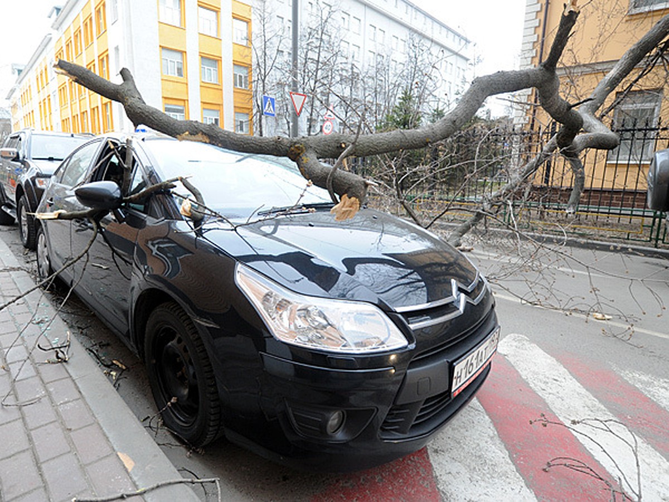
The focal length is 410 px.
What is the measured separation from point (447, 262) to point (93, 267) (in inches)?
100

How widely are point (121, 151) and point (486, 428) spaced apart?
313 cm

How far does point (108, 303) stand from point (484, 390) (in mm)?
2664

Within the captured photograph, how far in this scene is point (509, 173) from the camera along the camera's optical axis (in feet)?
20.5

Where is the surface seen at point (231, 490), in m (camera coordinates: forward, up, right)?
(1.93, -1.11, -0.48)

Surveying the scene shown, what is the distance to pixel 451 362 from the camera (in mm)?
1811

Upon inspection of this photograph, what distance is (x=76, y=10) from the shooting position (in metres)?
32.8

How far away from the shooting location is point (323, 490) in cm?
194

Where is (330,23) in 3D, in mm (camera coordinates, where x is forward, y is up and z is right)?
(31422, 17210, -275)

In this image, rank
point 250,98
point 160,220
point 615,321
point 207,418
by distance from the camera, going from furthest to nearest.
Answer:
point 250,98, point 615,321, point 160,220, point 207,418

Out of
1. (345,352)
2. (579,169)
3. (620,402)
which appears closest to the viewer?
(345,352)

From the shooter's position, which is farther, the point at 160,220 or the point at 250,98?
the point at 250,98

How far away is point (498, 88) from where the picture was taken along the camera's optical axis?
12.8ft

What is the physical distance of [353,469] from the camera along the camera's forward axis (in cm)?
172

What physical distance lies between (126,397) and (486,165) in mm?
4162

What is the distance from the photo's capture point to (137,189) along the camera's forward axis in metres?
2.64

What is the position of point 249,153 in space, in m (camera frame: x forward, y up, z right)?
(2.89, 0.68, -0.59)

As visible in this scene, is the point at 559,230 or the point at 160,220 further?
the point at 559,230

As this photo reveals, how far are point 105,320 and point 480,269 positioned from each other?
190 inches

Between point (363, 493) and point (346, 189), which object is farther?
point (346, 189)

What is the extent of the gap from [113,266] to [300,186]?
1.39 m

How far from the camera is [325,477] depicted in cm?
204

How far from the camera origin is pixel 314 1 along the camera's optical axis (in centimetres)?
3231
